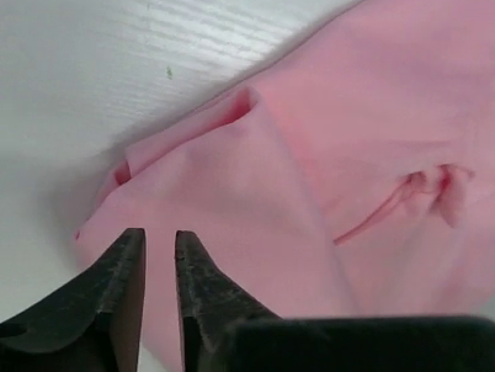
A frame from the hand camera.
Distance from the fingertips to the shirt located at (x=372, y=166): 14.2cm.
